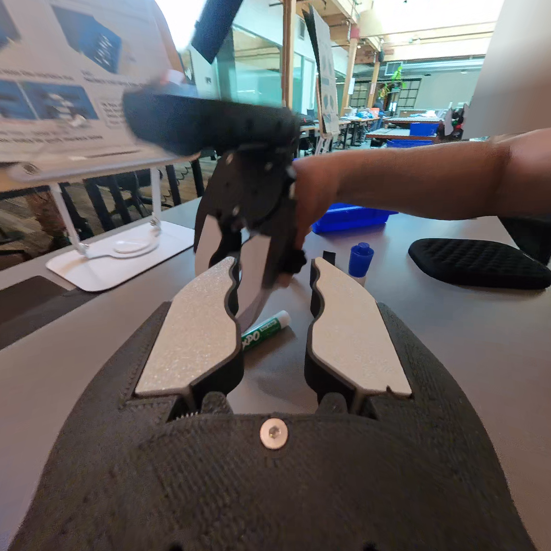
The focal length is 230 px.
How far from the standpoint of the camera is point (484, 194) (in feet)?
0.885

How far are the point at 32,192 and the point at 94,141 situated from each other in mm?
1323

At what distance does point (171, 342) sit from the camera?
75 millimetres

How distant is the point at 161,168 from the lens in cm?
424.9

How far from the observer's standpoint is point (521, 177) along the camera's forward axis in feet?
0.838

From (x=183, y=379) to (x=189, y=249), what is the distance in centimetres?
40.2

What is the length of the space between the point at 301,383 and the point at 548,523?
173 millimetres

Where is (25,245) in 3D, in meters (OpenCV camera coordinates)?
(-2.152, -0.261, 1.994)

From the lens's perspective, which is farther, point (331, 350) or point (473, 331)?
point (473, 331)

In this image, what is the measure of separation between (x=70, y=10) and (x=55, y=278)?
345 millimetres

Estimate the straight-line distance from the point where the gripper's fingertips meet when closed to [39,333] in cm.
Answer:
30.9

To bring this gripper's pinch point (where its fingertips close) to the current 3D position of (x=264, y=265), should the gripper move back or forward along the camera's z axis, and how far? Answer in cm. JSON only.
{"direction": "forward", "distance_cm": 3.6}

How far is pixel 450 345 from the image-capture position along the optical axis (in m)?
0.257

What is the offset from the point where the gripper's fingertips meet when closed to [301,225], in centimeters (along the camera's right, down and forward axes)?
(2.4, -3.7, 6.7)

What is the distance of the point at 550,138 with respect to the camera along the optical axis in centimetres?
24.0

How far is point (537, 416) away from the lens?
197mm

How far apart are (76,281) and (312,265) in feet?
1.276

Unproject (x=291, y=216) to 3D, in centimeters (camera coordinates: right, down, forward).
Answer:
(1.2, -4.3, 16.9)

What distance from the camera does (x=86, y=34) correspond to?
291 mm

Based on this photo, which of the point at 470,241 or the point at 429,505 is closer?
the point at 429,505

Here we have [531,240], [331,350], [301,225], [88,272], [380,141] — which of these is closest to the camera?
[331,350]

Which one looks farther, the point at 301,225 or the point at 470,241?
the point at 470,241

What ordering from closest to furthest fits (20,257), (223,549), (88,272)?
(223,549)
(88,272)
(20,257)

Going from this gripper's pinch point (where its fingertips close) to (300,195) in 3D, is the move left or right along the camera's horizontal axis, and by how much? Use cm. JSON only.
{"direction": "right", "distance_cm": 2.2}

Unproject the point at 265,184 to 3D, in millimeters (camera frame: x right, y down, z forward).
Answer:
(-8, -68, 171)

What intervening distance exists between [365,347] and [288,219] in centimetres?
11.5

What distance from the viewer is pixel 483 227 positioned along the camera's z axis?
520mm
